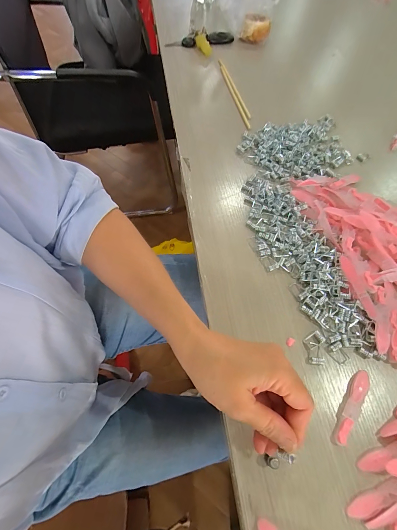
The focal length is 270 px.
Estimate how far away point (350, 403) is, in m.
0.27
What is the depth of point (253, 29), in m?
0.55
